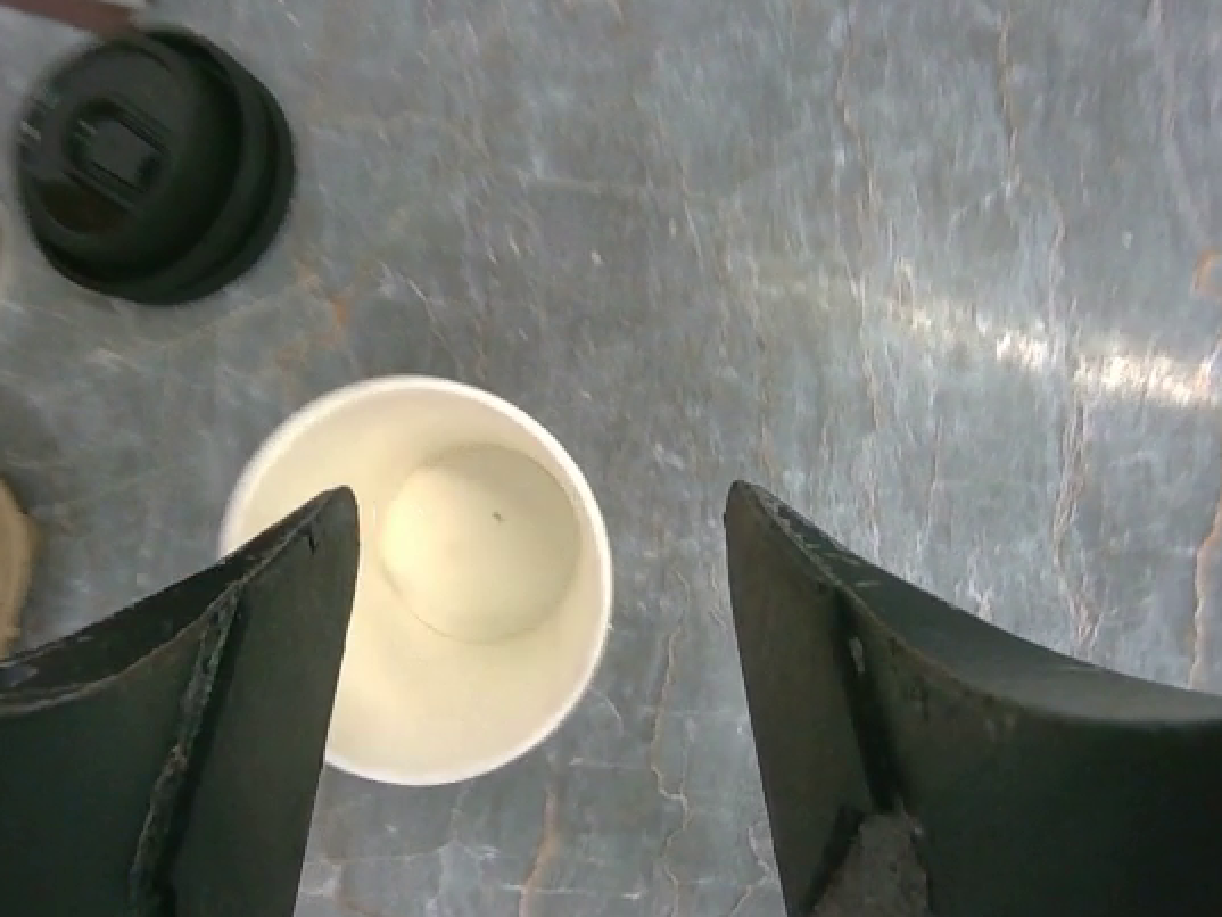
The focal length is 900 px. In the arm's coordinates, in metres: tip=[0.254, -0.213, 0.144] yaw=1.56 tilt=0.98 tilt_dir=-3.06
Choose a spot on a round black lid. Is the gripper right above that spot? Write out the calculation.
Round black lid: pixel (153, 167)
Going straight down, the gripper lands at: (570, 499)
Error right in the picture ≈ -0.137 m
Error up in the picture ≈ 0.103 m
Picture right, in the arm's axes = (cos(yaw), sin(yaw)) = (cos(1.56), sin(1.56)) = (0.011, 1.000)
Picture up, in the arm's axes = (-sin(yaw), cos(yaw)) = (-1.000, 0.011)
Move = error right * picture right + error up * picture up = -0.137 * (0.011, 1.000) + 0.103 * (-1.000, 0.011) = (-0.105, -0.136) m
Target = tip + move = (0.254, -0.213) + (-0.105, -0.136) = (0.149, -0.349) m
Length of the move = sqrt((-0.105)^2 + (-0.136)^2) = 0.172 m
Lined up (within 0.02 m)? 0.172 >= 0.02, so no
